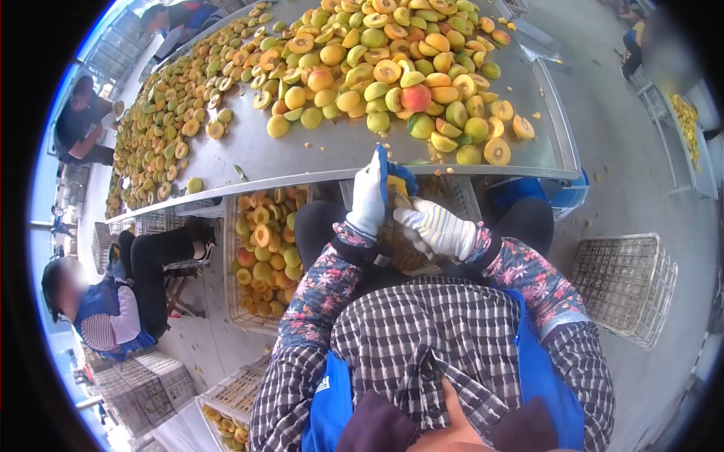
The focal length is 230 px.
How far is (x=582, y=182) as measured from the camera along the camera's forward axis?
593 mm

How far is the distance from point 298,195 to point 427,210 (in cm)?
53.1

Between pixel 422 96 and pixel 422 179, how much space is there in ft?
1.546

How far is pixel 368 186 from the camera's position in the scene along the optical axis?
13.87 inches

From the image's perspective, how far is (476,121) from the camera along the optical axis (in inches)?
17.78

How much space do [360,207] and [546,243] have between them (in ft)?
1.286

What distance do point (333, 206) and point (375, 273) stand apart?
0.543 feet

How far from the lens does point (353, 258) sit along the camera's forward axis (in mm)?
361

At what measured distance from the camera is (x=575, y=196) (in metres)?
0.616

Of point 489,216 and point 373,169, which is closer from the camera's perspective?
point 373,169

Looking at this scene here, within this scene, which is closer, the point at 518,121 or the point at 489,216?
the point at 518,121

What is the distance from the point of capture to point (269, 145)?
54.0 centimetres

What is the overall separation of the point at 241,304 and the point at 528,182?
1.074 m

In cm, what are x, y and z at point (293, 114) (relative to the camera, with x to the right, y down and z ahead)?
(-23.5, -31.0, 51.0)

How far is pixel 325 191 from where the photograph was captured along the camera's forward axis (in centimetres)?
80.5

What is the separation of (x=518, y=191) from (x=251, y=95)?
924 millimetres

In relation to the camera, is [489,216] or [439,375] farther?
[489,216]

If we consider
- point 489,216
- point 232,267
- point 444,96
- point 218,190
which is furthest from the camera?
point 489,216

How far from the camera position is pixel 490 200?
0.855 m

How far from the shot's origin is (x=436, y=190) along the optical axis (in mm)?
872

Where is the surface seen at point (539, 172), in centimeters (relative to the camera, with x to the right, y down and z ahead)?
(37.0, -14.5, 44.6)

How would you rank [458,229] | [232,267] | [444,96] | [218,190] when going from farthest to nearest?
[232,267] > [218,190] > [444,96] > [458,229]

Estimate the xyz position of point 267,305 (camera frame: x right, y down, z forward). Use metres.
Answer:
(-0.442, 0.273, 0.769)
